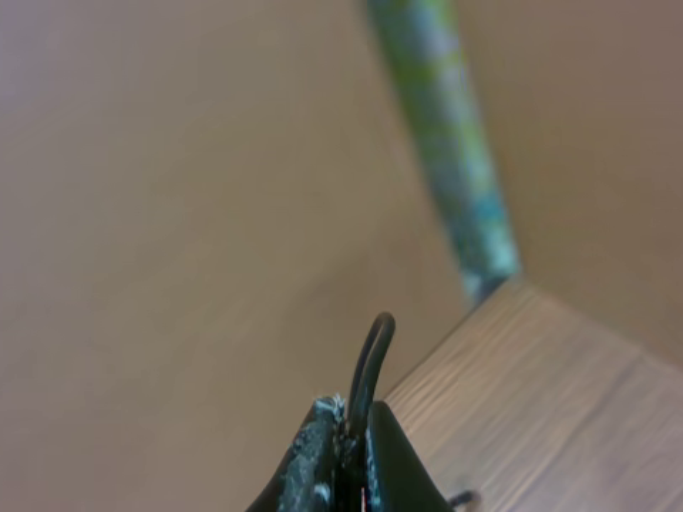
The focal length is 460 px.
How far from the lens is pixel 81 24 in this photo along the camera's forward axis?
0.249 meters

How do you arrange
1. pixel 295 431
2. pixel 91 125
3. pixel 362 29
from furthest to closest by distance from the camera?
pixel 295 431, pixel 362 29, pixel 91 125

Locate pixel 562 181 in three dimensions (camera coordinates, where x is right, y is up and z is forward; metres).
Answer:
(0.180, 0.061, 0.366)

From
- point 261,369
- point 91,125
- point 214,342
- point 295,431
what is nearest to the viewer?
point 91,125

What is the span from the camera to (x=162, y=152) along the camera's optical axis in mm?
295

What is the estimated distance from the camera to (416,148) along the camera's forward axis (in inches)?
15.92

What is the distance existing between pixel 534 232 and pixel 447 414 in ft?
0.685

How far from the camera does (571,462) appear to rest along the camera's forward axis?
0.400m

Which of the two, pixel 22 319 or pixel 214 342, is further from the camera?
pixel 214 342

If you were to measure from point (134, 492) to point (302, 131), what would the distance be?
323 mm

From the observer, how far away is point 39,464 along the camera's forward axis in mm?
333

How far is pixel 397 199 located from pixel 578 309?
24.6 cm

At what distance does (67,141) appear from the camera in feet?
0.874

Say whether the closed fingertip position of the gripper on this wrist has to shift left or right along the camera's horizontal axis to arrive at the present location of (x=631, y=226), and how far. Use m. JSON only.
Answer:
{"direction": "right", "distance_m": 0.216}

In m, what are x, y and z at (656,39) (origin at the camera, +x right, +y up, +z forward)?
(0.163, 0.112, 0.228)

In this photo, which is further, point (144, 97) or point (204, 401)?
point (204, 401)

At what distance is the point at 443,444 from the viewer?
0.461 meters

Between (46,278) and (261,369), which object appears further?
(261,369)

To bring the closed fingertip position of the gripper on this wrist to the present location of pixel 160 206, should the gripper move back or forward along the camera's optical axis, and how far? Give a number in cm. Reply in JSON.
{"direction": "forward", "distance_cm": 21.3}

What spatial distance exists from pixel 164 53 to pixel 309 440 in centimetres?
26.9

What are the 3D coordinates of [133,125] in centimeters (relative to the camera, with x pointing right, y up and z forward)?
(-12.4, 7.8, 28.1)

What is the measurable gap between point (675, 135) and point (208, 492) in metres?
0.463

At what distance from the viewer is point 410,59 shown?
1.230ft

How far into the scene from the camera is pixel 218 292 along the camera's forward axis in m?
0.356

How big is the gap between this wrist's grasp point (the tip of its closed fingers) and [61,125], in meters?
0.255

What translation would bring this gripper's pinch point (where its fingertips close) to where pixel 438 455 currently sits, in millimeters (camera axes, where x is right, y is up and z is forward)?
(93, -165, 360)

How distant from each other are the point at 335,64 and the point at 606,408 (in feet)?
1.263
